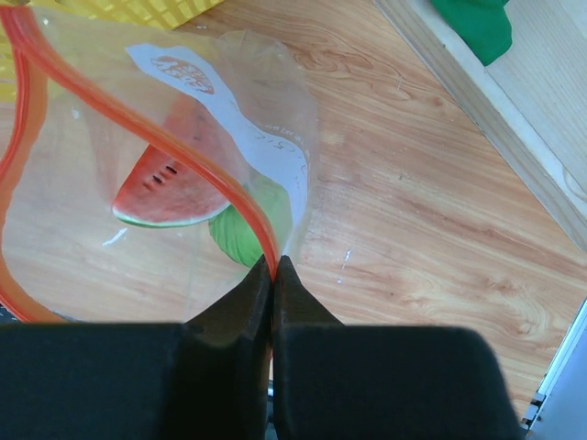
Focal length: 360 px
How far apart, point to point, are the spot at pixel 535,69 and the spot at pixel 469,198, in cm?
Going straight from the spot at pixel 535,69 to the spot at pixel 469,198 covers 14.8 cm.
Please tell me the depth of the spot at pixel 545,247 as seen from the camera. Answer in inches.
The estimated depth of the spot at pixel 545,247 from the camera is 16.2 in.
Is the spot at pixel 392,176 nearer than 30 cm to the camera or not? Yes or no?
no
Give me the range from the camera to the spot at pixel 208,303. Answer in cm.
The spot at pixel 208,303 is at a depth of 41.1 cm.
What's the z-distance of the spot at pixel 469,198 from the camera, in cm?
The z-distance from the camera to the spot at pixel 469,198 is 39.7 cm.
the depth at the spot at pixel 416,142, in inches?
The camera is separated from the spot at pixel 416,142 by 15.2 in.
